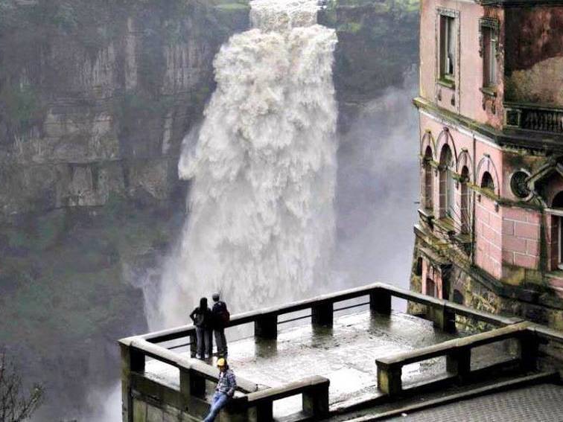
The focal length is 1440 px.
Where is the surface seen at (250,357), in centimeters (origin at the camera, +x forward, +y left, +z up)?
(3262, 70, -332)

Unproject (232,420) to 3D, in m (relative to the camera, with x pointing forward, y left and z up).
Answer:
(27.73, 0.94, -4.02)

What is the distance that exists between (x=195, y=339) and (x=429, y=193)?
15.0 m

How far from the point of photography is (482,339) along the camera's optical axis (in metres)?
31.0

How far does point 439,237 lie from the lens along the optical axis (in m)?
44.1

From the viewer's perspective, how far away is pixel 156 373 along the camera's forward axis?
31270 millimetres

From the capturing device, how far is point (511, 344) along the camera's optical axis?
3346 centimetres

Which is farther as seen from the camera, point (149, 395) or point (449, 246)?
point (449, 246)

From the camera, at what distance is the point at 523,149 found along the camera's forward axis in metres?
36.7

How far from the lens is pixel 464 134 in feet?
134

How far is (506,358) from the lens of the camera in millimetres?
32366

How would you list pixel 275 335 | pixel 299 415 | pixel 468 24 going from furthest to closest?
pixel 468 24 > pixel 275 335 > pixel 299 415

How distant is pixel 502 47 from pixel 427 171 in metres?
8.73

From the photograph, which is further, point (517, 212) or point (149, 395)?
point (517, 212)

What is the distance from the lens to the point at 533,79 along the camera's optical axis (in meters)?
36.9

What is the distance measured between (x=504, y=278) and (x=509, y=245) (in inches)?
36.8

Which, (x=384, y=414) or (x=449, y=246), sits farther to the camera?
(x=449, y=246)

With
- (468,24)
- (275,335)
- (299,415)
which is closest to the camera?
(299,415)

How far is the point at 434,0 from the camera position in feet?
145

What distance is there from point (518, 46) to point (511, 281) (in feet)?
20.0

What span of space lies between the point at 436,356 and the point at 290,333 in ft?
17.2

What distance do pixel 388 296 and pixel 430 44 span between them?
1153 centimetres

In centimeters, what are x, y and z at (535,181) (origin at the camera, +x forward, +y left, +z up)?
(3625, -639, 75)
